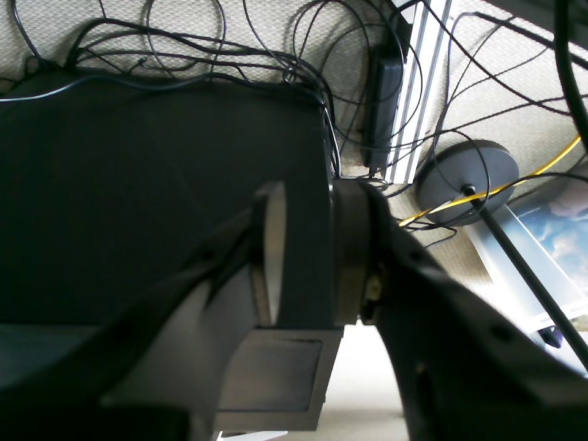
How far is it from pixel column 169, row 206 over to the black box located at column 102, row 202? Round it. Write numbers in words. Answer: six centimetres
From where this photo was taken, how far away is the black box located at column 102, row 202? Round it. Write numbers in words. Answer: thirty-two centimetres
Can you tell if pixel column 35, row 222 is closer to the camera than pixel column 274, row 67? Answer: yes
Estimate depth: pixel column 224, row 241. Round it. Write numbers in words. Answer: nine centimetres
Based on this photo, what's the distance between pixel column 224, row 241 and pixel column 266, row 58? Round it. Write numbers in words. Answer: fifty-five centimetres
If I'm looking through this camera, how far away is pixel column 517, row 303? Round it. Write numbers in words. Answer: sixty centimetres
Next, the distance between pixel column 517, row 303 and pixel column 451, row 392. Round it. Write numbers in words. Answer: sixty-eight centimetres
